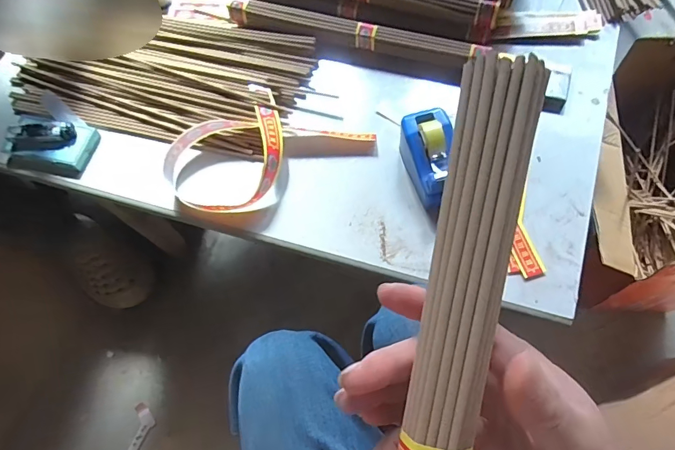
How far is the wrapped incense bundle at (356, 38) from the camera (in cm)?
53.7
